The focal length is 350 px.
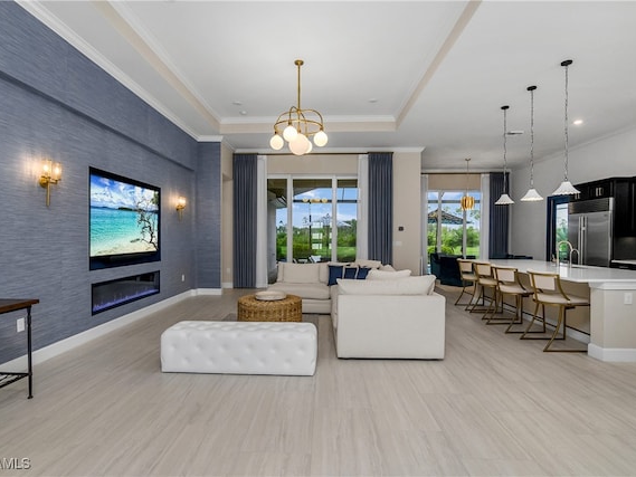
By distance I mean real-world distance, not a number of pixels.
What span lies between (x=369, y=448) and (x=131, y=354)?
2.69 m

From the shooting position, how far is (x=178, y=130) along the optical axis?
6.01 m

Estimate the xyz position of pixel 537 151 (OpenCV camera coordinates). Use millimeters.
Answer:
(5013, -1998, 8057)

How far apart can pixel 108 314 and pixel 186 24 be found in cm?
352

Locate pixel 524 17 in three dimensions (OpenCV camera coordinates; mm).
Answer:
(1821, -1953, 3099)

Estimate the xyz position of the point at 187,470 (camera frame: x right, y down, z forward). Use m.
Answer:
(-0.69, 1.22, 1.81)

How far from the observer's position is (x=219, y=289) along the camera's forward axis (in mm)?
7067

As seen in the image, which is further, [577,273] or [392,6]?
[577,273]

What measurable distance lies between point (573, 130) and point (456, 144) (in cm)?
201

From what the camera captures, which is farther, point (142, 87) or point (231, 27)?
point (142, 87)

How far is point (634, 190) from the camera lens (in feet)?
19.5

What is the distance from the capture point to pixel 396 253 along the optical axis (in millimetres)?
7809

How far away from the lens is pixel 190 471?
1798 millimetres

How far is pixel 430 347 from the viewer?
3449 mm

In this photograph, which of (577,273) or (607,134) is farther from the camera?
(607,134)

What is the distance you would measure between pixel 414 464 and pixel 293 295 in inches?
117

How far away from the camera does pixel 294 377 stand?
3.04 metres

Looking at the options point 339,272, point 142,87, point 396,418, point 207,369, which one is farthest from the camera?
point 339,272

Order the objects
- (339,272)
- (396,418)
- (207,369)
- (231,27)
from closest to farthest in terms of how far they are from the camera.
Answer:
(396,418) < (207,369) < (231,27) < (339,272)

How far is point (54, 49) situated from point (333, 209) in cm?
582

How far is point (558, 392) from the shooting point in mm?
2814

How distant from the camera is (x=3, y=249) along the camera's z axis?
2882 millimetres

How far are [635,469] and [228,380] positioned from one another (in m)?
2.68
